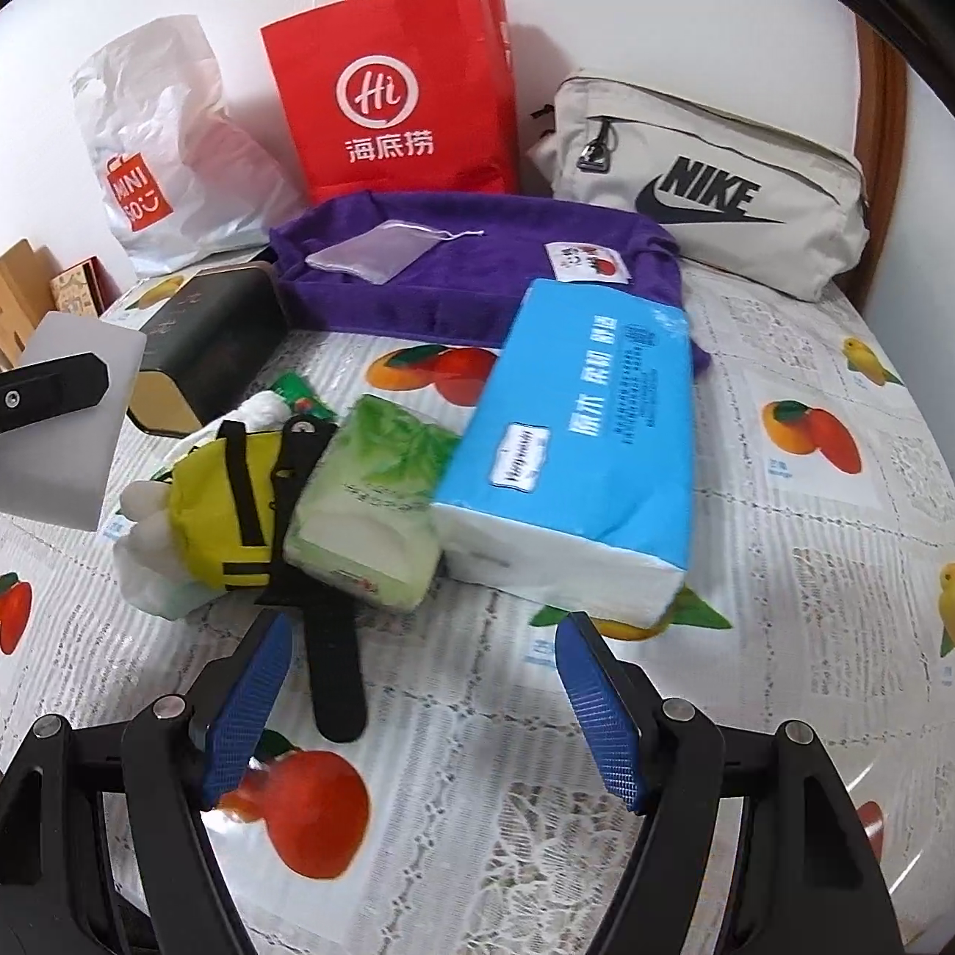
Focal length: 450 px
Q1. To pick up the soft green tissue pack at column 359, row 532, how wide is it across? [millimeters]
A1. Approximately 49 millimeters.

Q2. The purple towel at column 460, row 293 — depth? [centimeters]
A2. That's 25.3 centimeters.

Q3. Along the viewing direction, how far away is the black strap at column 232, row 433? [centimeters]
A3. The black strap at column 232, row 433 sits about 20.1 centimeters away.

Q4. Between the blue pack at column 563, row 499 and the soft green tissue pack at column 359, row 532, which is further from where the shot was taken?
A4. The soft green tissue pack is further away.

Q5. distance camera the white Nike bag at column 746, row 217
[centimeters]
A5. Maybe 26.6 centimeters.

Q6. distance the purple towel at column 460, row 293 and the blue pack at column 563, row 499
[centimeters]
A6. Around 17.1 centimeters, point to point.

